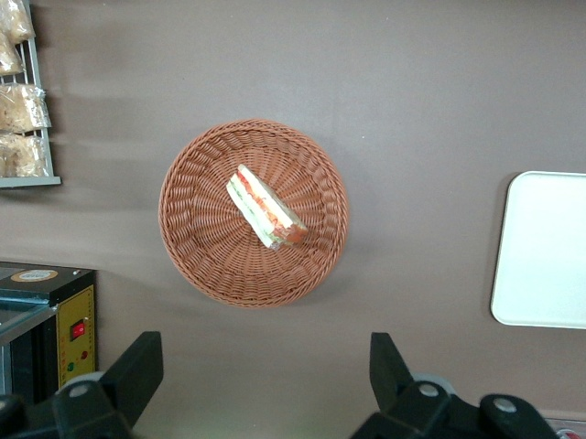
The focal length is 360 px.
(1) Compute the left/right, up/down and forward/back components of the move to the sandwich, in the hand frame.
Solution: Left: 25 mm, up: 19 mm, forward: 337 mm.
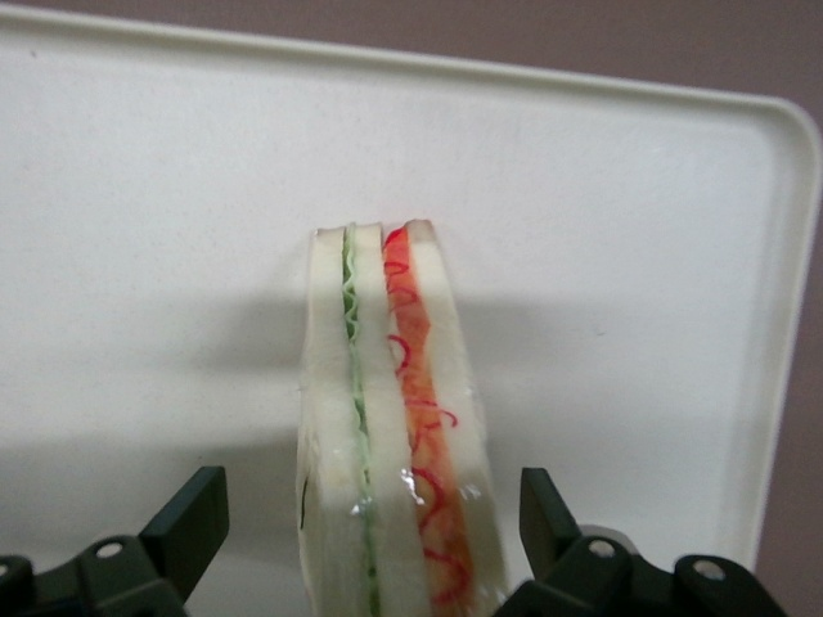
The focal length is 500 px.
(2) Compute the left/right, up/down and forward/back components of the move to the tray at (x=143, y=193), in the hand frame.
Solution: Left: 88 mm, up: 93 mm, forward: 36 mm.
